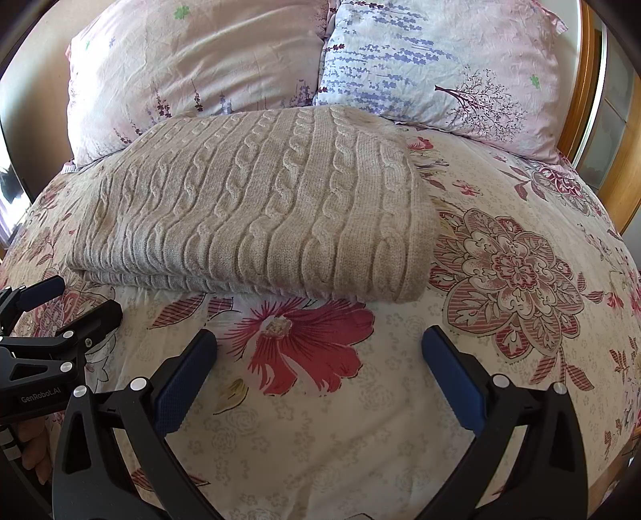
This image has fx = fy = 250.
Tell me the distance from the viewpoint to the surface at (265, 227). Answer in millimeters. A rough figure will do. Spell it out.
One hundred ten millimetres

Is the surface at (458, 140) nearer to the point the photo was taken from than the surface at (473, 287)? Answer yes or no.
No

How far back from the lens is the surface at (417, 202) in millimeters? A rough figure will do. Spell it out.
One hundred four millimetres

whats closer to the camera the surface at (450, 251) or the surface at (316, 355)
The surface at (316, 355)

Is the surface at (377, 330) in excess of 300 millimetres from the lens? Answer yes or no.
No

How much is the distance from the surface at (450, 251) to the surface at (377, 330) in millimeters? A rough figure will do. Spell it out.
Seventy-eight millimetres

